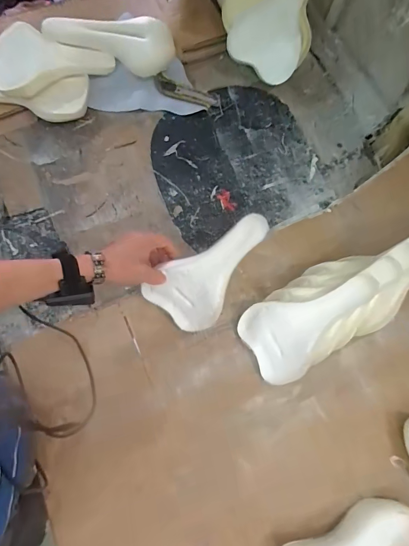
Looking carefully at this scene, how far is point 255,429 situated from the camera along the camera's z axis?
23.78 inches

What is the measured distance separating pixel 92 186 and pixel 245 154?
1.108ft

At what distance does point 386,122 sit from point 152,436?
2.629 feet

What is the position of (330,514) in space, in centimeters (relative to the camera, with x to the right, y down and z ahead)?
(21.3, 40.6, 57.3)

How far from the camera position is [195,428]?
23.71 inches

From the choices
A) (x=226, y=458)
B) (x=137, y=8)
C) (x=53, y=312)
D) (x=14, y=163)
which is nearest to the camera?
(x=226, y=458)

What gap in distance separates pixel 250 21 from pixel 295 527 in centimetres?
97.8

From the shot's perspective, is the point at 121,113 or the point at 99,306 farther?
the point at 121,113

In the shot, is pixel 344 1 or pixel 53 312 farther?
pixel 344 1

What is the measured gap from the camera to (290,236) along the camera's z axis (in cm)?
70.7

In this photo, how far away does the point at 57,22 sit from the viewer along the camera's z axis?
680mm

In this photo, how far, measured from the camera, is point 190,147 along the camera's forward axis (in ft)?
2.438

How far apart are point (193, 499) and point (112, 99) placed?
806 millimetres

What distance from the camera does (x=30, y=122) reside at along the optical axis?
29.39 inches

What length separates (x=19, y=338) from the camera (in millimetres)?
631

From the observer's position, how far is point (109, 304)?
0.656 m

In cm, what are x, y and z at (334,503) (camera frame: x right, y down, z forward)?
(22.0, 39.0, 57.7)

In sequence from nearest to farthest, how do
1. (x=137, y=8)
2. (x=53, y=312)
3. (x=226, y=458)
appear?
(x=226, y=458) < (x=53, y=312) < (x=137, y=8)

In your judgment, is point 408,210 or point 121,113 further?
point 121,113

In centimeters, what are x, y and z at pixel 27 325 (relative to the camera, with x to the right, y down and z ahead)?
(-33.6, 9.9, 64.6)

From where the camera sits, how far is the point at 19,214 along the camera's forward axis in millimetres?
700

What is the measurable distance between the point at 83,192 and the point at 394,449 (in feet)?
2.531
